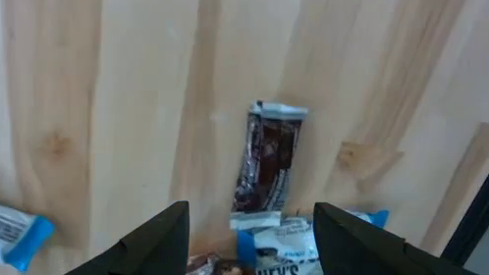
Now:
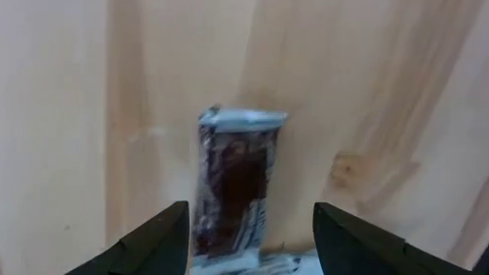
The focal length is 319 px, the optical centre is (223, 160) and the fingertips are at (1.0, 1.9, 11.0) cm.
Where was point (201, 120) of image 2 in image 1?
[250, 109]
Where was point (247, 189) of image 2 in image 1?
[278, 160]
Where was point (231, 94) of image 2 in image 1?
[271, 92]
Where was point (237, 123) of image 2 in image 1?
[274, 113]
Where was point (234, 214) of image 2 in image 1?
[266, 179]
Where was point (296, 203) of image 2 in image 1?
[312, 176]
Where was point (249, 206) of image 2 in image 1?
[279, 173]
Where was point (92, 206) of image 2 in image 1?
[163, 170]
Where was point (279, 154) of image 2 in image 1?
[301, 138]
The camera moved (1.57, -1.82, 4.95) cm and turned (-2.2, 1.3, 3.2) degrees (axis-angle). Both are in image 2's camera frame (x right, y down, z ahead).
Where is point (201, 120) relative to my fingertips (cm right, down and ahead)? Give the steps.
In image 1: (250, 109)
Lens distortion: small
Corrected for the turn = (250, 109) rotated by (2.2, -1.3, -3.2) degrees = (240, 95)
Disparity in x = 240 − 201 = 39 px
Pixels from centre = 240 − 223 = 17 px
Depth = (focal length × move right − pixels from centre × move ahead) ÷ disparity = (319 × 1.57 − 17 × 4.95) ÷ 39 = (500.83 − 84.15) ÷ 39 = 416.68 ÷ 39 = 10.7 cm
Right of the camera = (x − centre x) × depth ÷ focal length = (201 − 223) × 10.7 ÷ 319 = -0.7 cm
Down from the camera = (y − centre y) × depth ÷ focal length = (120 − 160) × 10.7 ÷ 319 = -1.3 cm
Offset = (right, down, depth) − fingertips = (-0.7, -1.3, 10.7) − (1.0, 1.9, 11.0) = (-1.7, -3.2, -0.3) cm
Is that point where the fingertips would close? no
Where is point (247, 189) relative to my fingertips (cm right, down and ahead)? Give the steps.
In image 1: (278, 160)
Lens distortion: small
Corrected for the turn = (278, 160) rotated by (2.2, -1.3, -3.2) degrees = (270, 145)
Disparity in y = 145 − 189 = -44 px
Pixels from centre = 145 − 160 = -15 px
Depth = (focal length × move down − pixels from centre × move ahead) ÷ disparity = (319 × (-1.82) − (-15) × 4.95) ÷ (-44) = (-580.58 − (-74.25)) ÷ (-44) = -506.33 ÷ (-44) = 11.5 cm
Right of the camera = (x − centre x) × depth ÷ focal length = (247 − 223) × 11.5 ÷ 319 = 0.9 cm
Down from the camera = (y − centre y) × depth ÷ focal length = (189 − 160) × 11.5 ÷ 319 = 1.0 cm
Offset = (right, down, depth) − fingertips = (0.9, 1.0, 11.5) − (1.0, 1.9, 11.0) = (-0.1, -0.9, 0.5) cm
Is that point where the fingertips would close? maybe
